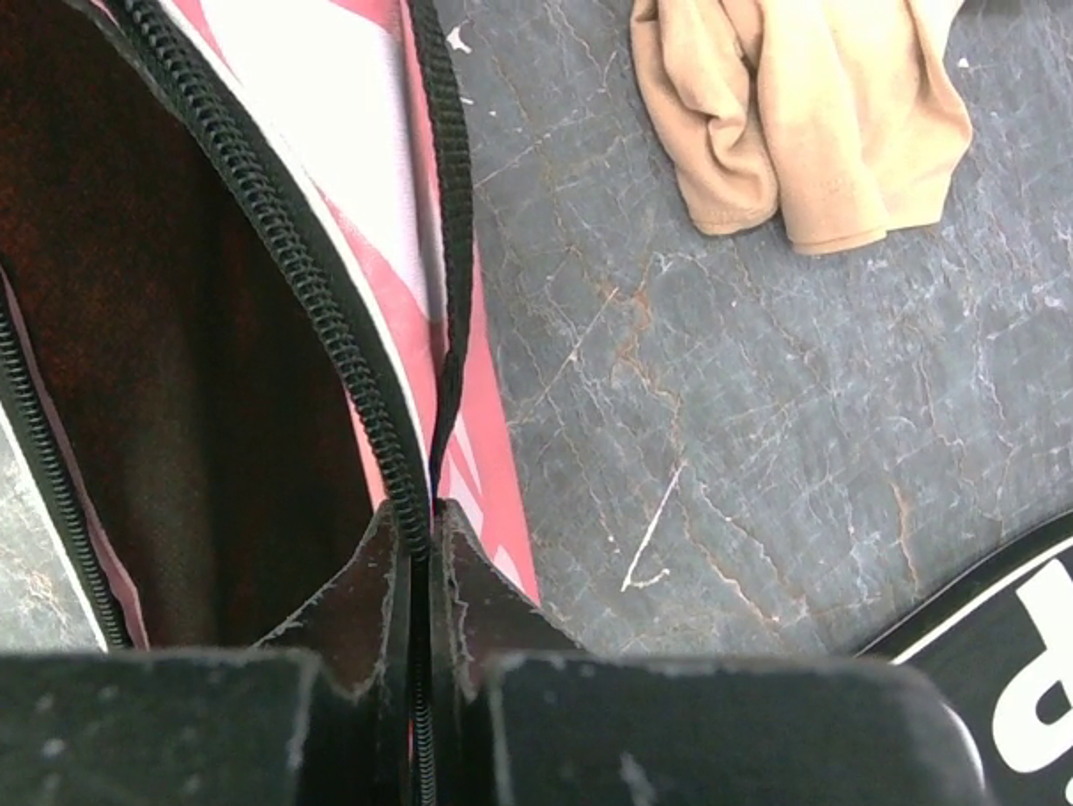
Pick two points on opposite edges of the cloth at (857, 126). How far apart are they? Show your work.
True size ≈ 13.8 cm
Endpoints: (656, 126), (971, 126)
Size in the image = 971 - 656 = 315 px
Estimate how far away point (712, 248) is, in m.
0.341
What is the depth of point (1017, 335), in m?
0.377
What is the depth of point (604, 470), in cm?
35.4
